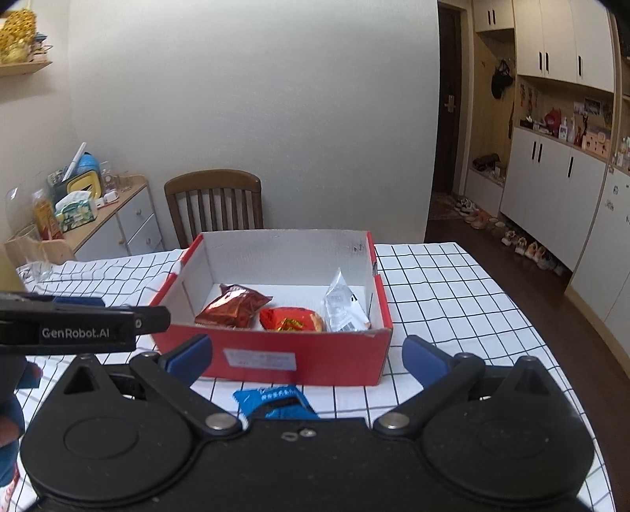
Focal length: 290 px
**Question:** Work out how far point (390, 67) is from the camera's viewpoint.
**Answer:** 91.8 cm

**Question:** Looking at this photo, is point (318, 198) farther from the camera than point (451, 194)?
**Answer:** no

**Question:** What's the depth of point (94, 181) in this frame?
**Answer:** 86.1 cm

**Question:** Find out if point (256, 246) is farther than 70 cm from the camera
**Answer:** no

